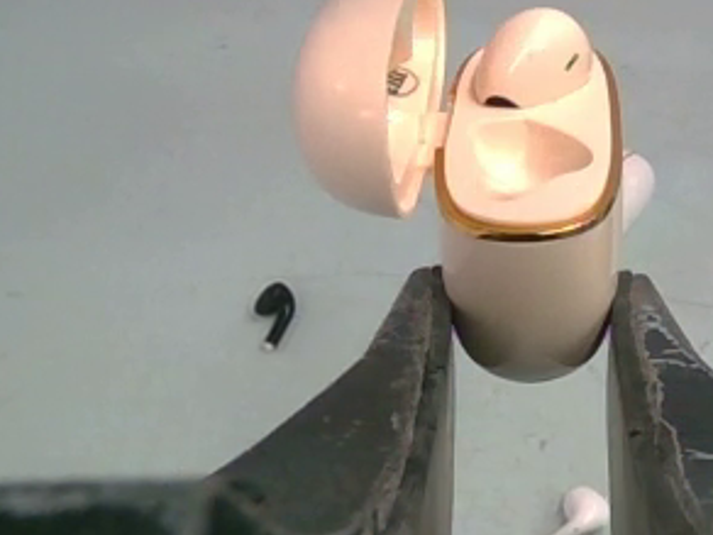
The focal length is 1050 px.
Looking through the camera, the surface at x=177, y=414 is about 48.8 centimetres away.
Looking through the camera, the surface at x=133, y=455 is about 48.3 centimetres away.
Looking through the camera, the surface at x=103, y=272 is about 56.5 centimetres away.
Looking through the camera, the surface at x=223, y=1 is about 69.3 centimetres away.
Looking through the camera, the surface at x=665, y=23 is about 53.5 centimetres away.
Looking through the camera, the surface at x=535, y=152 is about 12.9 centimetres away.
